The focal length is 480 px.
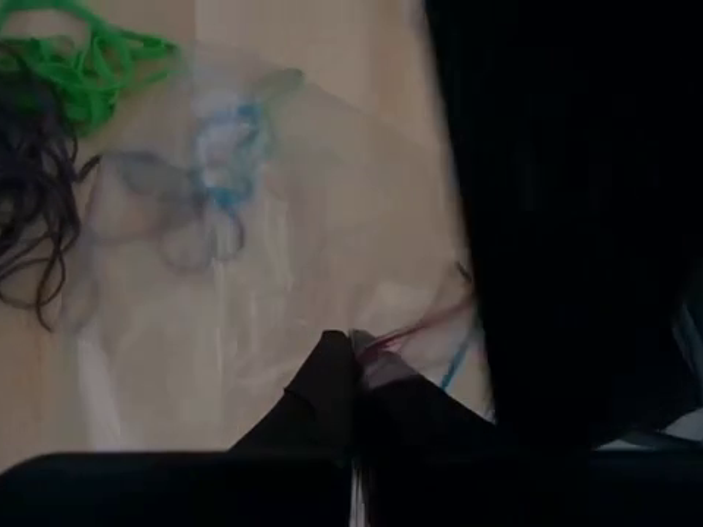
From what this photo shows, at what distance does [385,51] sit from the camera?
1.174 feet

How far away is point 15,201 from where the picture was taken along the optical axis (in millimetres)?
210

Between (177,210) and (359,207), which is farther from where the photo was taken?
(359,207)

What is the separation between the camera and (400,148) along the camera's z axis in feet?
1.185

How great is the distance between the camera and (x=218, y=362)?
0.270 m

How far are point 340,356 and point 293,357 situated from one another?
0.217 meters

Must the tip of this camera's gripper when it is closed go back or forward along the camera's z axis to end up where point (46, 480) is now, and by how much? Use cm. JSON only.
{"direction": "back", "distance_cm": 7.7}

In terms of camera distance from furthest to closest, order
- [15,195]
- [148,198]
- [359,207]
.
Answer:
[359,207] → [148,198] → [15,195]

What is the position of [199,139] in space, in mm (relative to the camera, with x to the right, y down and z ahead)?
(-88, -72, 269)

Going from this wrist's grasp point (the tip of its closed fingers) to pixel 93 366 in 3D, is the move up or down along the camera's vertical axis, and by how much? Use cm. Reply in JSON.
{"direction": "down", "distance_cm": 3.3}

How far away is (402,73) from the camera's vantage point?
0.366m

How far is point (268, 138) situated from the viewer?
0.971ft

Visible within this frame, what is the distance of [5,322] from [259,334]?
0.133m

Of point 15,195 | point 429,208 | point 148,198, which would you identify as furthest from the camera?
point 429,208

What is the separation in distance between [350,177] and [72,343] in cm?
20.2

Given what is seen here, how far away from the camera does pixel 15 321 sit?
8.30 inches

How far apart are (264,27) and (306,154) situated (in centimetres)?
8.4

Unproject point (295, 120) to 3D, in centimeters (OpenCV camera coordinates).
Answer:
(-3.7, -9.3, 30.8)

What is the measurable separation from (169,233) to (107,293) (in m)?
0.046

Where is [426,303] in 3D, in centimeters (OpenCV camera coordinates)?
(5.7, 3.1, 37.0)

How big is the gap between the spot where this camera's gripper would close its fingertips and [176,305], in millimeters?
177

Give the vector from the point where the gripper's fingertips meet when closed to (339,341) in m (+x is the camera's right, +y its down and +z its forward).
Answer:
(-0.003, -0.004, -0.011)

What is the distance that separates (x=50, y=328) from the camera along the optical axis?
0.219 metres

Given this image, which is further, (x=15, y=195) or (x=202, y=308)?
(x=202, y=308)

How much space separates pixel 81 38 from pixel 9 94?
51 millimetres

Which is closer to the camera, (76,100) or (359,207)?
(76,100)

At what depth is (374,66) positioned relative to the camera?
35.0 cm
